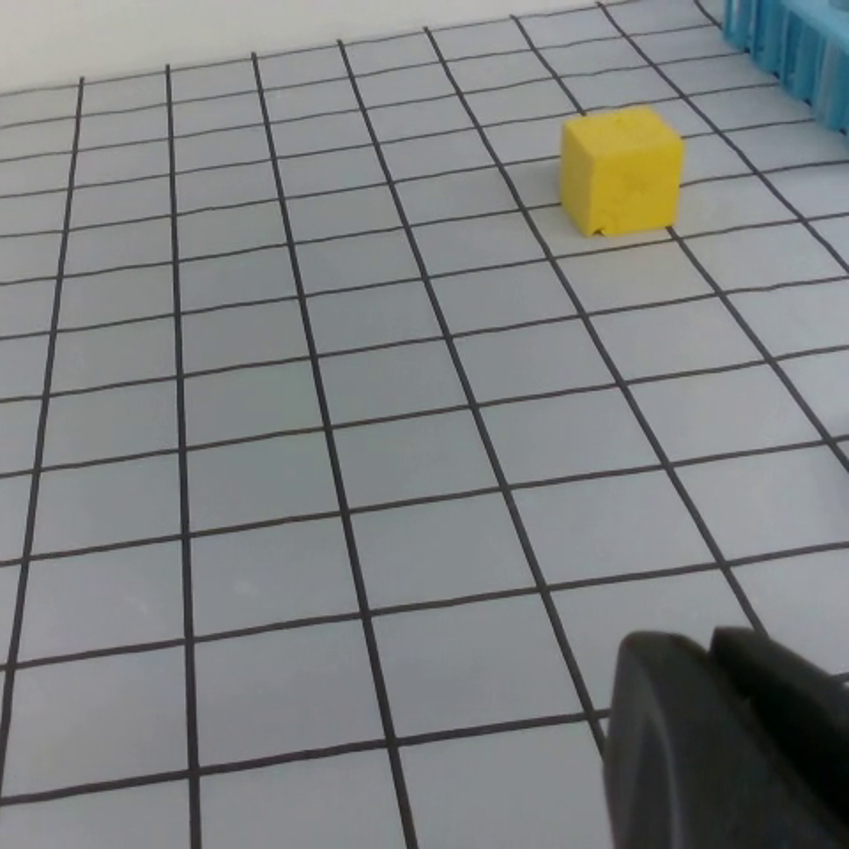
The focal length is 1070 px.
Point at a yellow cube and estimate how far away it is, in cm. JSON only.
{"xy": [623, 158], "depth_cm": 43.2}
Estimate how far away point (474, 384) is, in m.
0.381
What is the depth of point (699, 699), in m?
0.096
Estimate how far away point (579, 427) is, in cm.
35.7
